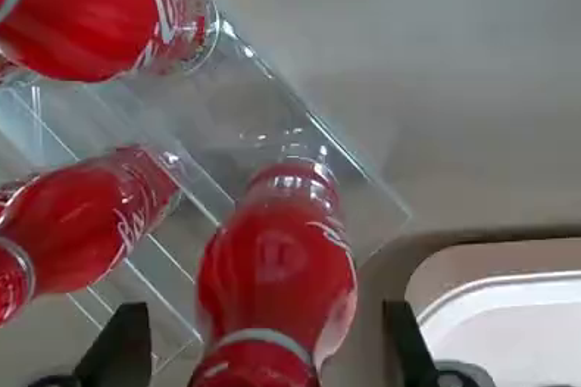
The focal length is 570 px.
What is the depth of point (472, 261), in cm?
36.8
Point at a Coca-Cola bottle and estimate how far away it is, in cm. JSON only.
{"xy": [81, 215], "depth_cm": 22.3}
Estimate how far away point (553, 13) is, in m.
0.41
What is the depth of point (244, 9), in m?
0.42
